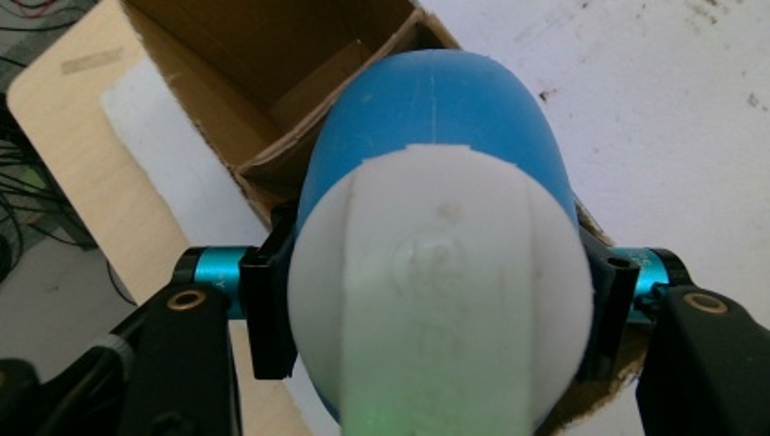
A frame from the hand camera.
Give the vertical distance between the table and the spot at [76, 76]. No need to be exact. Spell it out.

zero centimetres

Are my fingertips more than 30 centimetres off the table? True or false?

false

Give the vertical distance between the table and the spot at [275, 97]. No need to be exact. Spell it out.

two centimetres

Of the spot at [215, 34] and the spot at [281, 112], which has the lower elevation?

the spot at [281, 112]

